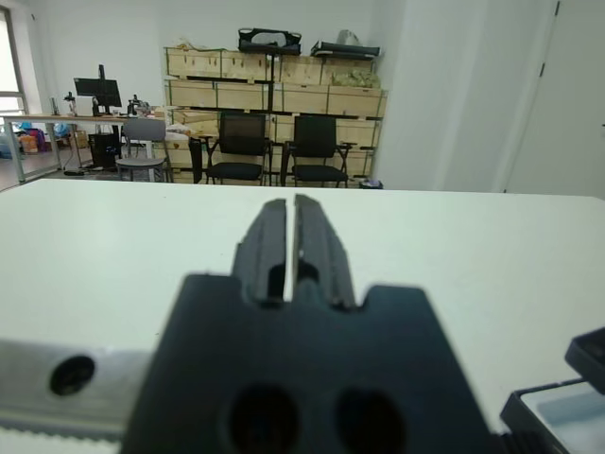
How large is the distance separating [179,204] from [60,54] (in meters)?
4.355

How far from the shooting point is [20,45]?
3370 millimetres

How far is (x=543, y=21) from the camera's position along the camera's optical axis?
2026 millimetres

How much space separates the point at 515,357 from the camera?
214mm

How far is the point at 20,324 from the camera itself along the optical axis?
0.222m

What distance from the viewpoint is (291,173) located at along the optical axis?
2902mm

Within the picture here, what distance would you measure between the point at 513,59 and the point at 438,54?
573 millimetres

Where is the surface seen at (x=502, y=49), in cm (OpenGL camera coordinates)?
(171.8, 144.1, -218.5)

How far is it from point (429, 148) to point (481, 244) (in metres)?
2.557

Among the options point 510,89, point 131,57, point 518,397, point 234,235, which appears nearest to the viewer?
point 518,397

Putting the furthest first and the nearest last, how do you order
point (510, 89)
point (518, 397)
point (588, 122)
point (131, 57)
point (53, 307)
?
point (131, 57) → point (510, 89) → point (588, 122) → point (53, 307) → point (518, 397)

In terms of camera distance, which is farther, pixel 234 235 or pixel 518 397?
pixel 234 235

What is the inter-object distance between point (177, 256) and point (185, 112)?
292.2 centimetres

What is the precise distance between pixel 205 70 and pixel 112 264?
9.947 ft

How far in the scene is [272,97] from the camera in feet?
9.461

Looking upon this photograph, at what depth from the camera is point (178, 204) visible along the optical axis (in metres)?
0.540

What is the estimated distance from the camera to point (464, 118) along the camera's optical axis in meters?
2.438

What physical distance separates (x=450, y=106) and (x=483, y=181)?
73.5cm

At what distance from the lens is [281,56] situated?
9.194ft

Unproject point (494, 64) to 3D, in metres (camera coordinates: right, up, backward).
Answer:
(1.685, 1.341, -2.235)

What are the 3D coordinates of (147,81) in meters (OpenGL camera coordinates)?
(-1.733, 1.814, -3.422)

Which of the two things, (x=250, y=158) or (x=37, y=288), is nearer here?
(x=37, y=288)

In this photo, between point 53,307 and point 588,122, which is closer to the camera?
point 53,307
